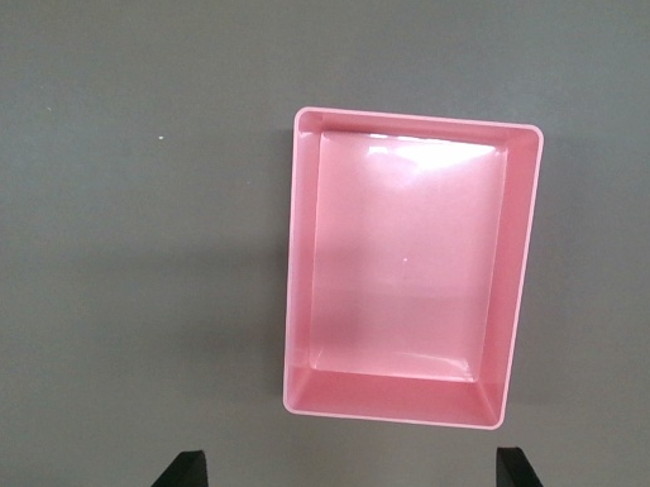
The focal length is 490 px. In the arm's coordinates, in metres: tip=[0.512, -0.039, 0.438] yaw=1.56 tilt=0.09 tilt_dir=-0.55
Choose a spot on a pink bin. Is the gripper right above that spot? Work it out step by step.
Pink bin: at (407, 265)
Going straight down, the gripper lands at: (389, 257)
Gap right in the image: about 0.022 m
Gap up in the image: about -0.010 m
Image right, in the arm's axes = (cos(yaw), sin(yaw)) = (cos(1.56), sin(1.56)) = (0.011, 1.000)
Image up, in the arm's axes = (-sin(yaw), cos(yaw)) = (-1.000, 0.011)
Move = gap right * image right + gap up * image up = 0.022 * (0.011, 1.000) + (-0.010) * (-1.000, 0.011) = (0.010, 0.022) m
Goal = tip + move = (0.512, -0.039) + (0.010, 0.022) = (0.522, -0.017) m
Length of the move = sqrt(0.010^2 + 0.022^2) = 0.024 m
Lined up (within 0.02 m)? 0.024 >= 0.02, so no
